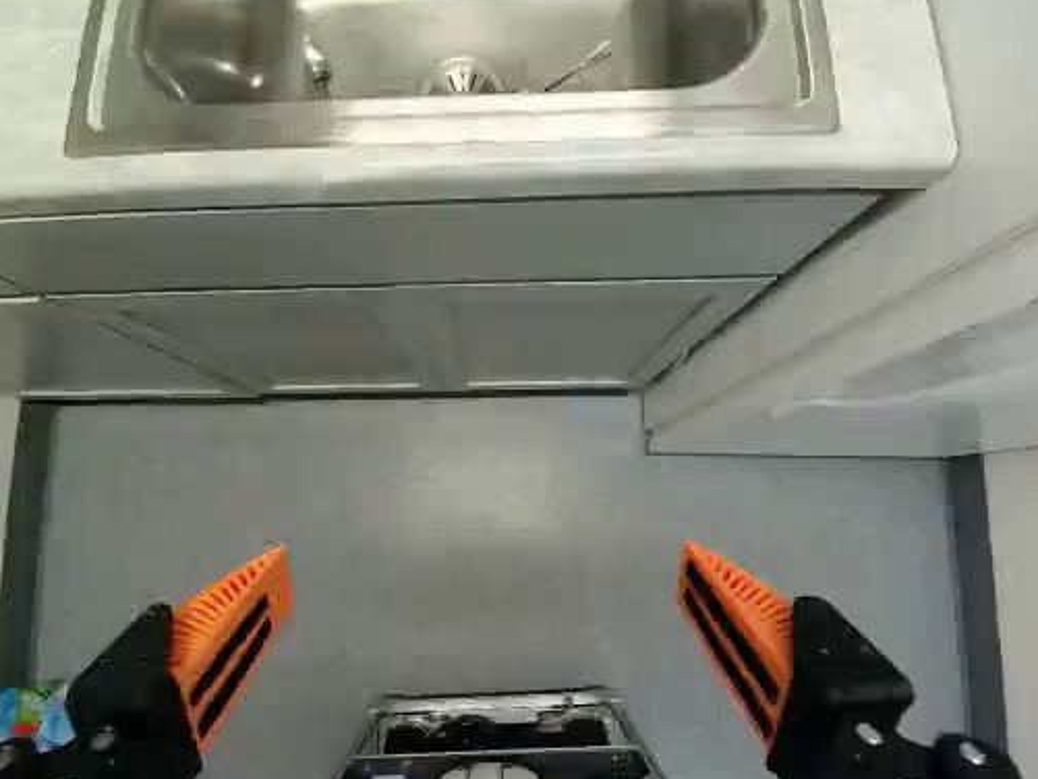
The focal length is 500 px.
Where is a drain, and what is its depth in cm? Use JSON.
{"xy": [458, 75], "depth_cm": 63.3}
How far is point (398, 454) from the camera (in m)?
1.230
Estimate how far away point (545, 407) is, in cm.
123.6
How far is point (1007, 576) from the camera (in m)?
1.042
